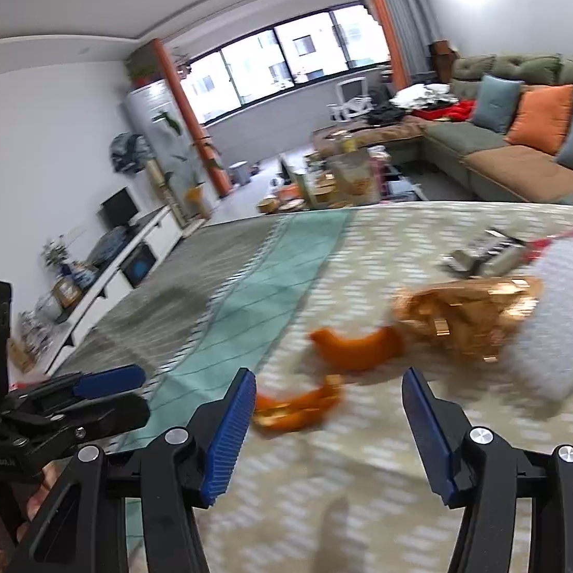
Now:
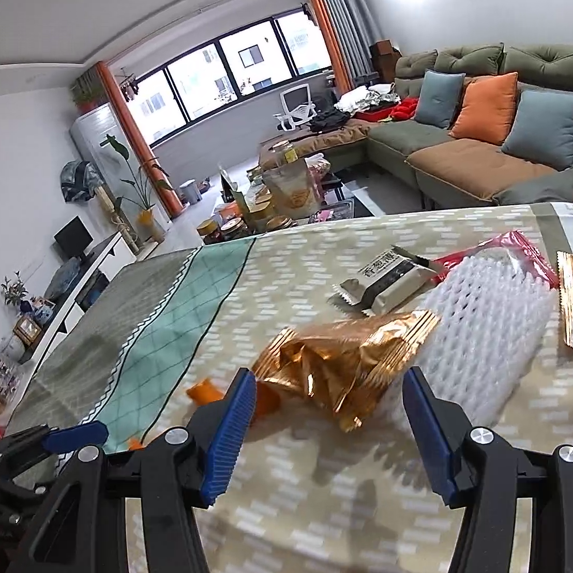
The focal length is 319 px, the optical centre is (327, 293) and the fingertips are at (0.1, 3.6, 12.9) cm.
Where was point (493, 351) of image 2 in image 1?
out of view
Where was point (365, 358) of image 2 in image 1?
[496, 304]
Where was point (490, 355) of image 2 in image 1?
out of view
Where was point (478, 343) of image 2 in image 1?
[572, 307]
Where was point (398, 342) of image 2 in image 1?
[522, 294]
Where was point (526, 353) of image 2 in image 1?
out of view
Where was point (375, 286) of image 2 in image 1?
[481, 257]
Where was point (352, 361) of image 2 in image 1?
[482, 307]
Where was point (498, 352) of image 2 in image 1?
out of view
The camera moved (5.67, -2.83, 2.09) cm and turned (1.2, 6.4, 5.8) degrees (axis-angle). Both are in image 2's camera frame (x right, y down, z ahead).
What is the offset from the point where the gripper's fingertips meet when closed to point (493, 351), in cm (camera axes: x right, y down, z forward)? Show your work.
In image 1: out of view, so can't triangulate
Depth ≈ 13.5 cm
Right of the camera ≈ 7.9 cm
Down from the camera ≈ 2.7 cm
From the fingertips = (right, down, depth) - fingertips = (7.9, 2.7, 13.5) - (0.1, 3.6, 12.9) = (7.8, -0.9, 0.6) cm
If I closed now, would that point be between the fingertips? no
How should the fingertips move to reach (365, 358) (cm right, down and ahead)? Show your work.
In image 1: (496, 304)
Lens distortion: too large to triangulate
Depth ≈ 14.5 cm
Right of the camera = (x - centre x) × depth / focal length = (365 - 327) × 14.5 / 319 = 1.7 cm
Down from the camera = (y - centre y) × depth / focal length = (358 - 293) × 14.5 / 319 = 3.0 cm
From the fingertips = (right, down, depth) - fingertips = (1.7, 3.0, 14.5) - (0.1, 3.6, 12.9) = (1.6, -0.6, 1.6) cm
If I closed now, would that point be between the fingertips? no
